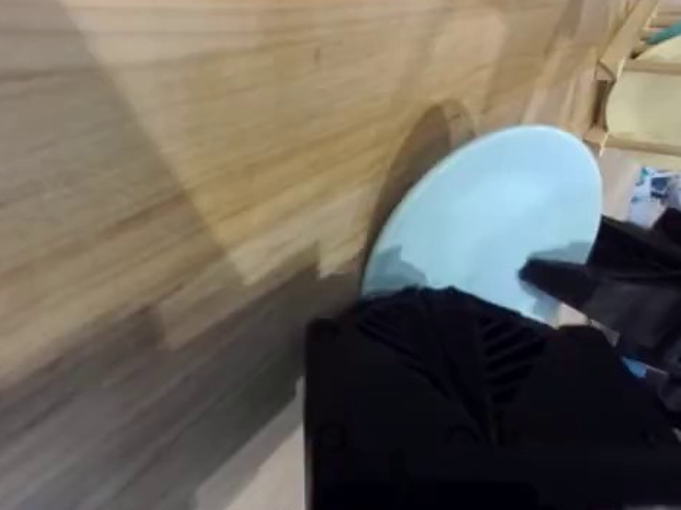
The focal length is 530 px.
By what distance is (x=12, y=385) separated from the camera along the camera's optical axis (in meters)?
0.088

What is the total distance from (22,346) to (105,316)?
0.054 feet

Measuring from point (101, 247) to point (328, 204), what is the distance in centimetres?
7.6

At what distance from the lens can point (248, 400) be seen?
0.152 metres

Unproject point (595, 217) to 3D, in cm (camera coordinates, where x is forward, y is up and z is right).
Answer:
(21.4, 1.5, 9.8)

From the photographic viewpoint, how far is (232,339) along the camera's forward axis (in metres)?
0.137

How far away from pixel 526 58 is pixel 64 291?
253 millimetres

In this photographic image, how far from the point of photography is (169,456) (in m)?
0.130

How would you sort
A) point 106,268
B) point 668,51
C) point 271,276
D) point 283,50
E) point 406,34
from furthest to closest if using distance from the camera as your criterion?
point 668,51, point 406,34, point 271,276, point 283,50, point 106,268

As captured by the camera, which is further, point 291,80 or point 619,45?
point 619,45

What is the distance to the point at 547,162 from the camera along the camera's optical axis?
0.199m

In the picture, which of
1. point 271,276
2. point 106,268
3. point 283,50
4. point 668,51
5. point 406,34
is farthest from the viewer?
point 668,51

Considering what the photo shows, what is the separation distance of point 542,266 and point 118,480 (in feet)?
0.591

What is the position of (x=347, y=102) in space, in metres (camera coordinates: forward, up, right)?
(0.151, 0.043, 0.002)

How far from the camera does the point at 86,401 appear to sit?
10.3 centimetres

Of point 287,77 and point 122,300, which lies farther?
point 287,77

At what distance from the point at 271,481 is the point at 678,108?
1.376ft

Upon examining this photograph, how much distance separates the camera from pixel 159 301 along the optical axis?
112 mm

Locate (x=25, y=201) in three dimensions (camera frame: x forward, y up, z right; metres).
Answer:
(0.081, 0.009, -0.050)

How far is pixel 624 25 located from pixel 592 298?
12.04 inches

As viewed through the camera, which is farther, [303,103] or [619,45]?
[619,45]

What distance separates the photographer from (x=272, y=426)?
0.169 metres

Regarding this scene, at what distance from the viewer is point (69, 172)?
0.281ft
